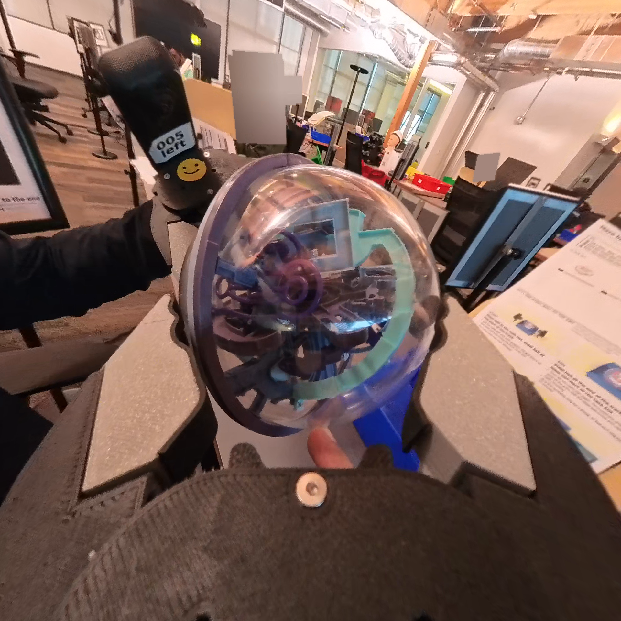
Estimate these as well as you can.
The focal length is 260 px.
[request] Determine whether the spot at 527,578 or the maze ball located at 309,295 is closer to the camera. Tell me briefly.
[reply] The spot at 527,578 is in front.
[request] Out of the spot at 331,238 and the stand located at 510,242, which is closer in? Tell me briefly.
[reply] The spot at 331,238 is nearer.
[request] Please report the distance between the lens and the spot at 448,453. Tell me briefly.
[reply] The depth is 6 cm.
[request] Which is the more faraway one, the spot at 532,31 or the spot at 503,380? Tell me briefly.
[reply] Farther: the spot at 532,31
[request] Depth reading at the spot at 16,375? Tell me briefly.
[reply] It's 43 cm away.
[request] From the camera, how far is the spot at 118,411? Tell me briefly.
[reply] Depth: 7 cm.
[request] how far is the stand located at 510,242 from the maze ball located at 309,295 in real life
Tell me briefly.
[reply] Around 91 cm.
